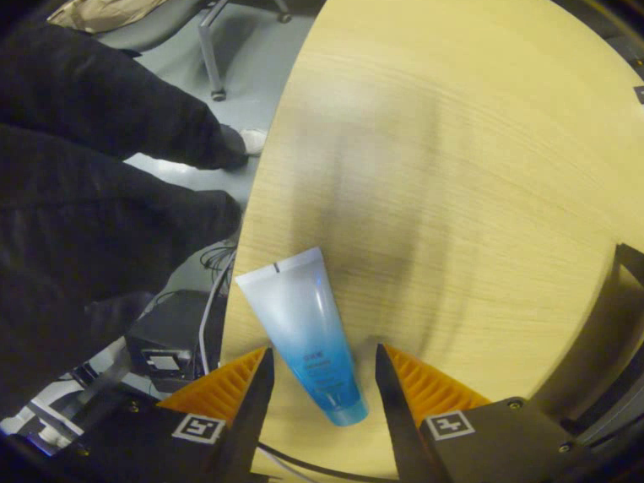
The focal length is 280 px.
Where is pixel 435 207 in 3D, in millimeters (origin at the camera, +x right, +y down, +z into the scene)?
(67, -23, 152)

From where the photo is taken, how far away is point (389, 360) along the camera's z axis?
0.129m

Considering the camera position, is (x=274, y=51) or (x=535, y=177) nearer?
(x=535, y=177)

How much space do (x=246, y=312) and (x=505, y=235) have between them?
17.1 centimetres

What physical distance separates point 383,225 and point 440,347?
0.101 m

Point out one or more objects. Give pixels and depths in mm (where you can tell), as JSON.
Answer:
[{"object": "light wooden table", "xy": [472, 170], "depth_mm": 147}, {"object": "white-to-blue squeeze tube", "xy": [308, 330], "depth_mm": 138}, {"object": "dark angled panel", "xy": [633, 330]}, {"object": "grey chair", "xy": [178, 5]}]

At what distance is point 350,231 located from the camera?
0.156 m

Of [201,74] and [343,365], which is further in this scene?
[201,74]

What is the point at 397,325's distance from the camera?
160mm

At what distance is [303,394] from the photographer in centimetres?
17.1

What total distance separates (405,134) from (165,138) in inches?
16.96

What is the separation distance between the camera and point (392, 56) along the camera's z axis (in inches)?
5.63

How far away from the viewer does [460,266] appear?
15.4 cm

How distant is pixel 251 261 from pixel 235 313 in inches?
1.52

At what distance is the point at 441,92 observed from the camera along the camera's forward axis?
143mm

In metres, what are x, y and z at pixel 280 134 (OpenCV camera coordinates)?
(-0.025, -0.073, 0.153)

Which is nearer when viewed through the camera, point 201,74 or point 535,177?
point 535,177

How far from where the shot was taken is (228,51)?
770 millimetres
